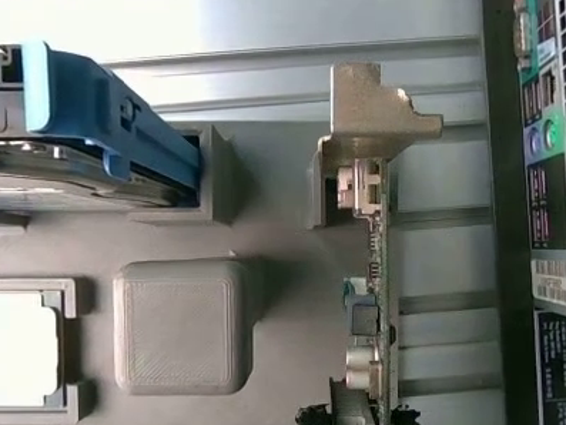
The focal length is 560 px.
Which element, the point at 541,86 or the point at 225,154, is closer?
the point at 541,86

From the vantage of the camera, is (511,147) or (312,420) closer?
(312,420)

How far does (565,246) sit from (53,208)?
0.707ft

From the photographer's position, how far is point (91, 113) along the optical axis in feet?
0.381

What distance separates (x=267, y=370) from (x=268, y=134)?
4.29 inches

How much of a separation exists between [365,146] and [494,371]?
170 mm

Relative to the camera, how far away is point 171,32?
0.902ft

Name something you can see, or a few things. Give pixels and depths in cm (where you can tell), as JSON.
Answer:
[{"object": "blue caddy", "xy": [74, 120], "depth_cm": 11.1}, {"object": "gpu", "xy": [374, 297]}]

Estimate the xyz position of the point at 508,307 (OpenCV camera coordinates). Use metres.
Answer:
(0.101, 0.042, 0.241)

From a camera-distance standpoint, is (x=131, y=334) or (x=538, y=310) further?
(x=538, y=310)

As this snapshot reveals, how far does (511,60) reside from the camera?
0.799 ft

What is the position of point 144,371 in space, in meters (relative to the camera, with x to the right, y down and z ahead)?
(-0.030, 0.034, 0.120)

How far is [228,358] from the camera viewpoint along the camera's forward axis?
0.119 m

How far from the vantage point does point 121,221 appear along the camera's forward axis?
0.872 ft

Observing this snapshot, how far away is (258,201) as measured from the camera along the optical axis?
0.263 metres

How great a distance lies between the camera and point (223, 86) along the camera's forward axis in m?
0.272

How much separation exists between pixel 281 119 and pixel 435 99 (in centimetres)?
7.3

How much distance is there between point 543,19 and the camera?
0.721 ft
